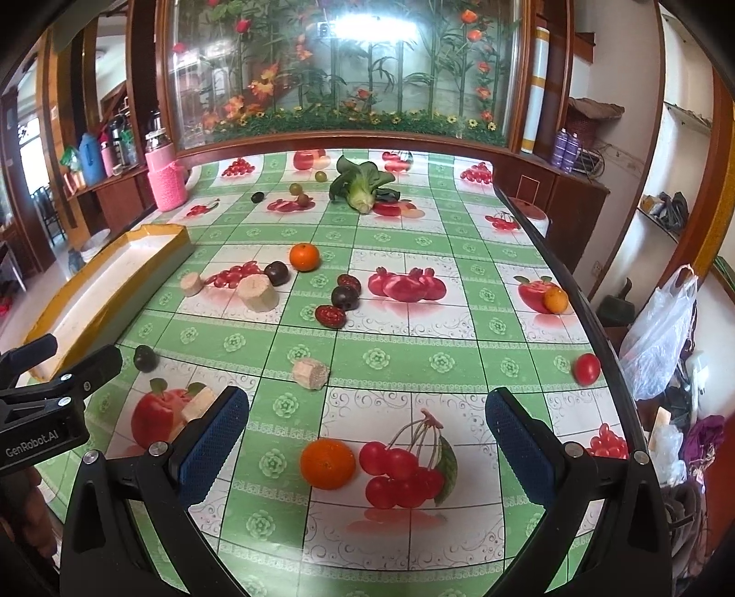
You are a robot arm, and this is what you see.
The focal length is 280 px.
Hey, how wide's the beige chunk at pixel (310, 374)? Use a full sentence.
The physical width of the beige chunk at pixel (310, 374) comes out to 29 millimeters.

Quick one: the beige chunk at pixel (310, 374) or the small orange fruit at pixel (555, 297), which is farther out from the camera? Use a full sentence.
From the camera's viewpoint, the farther of the small orange fruit at pixel (555, 297) and the beige chunk at pixel (310, 374) is the small orange fruit.

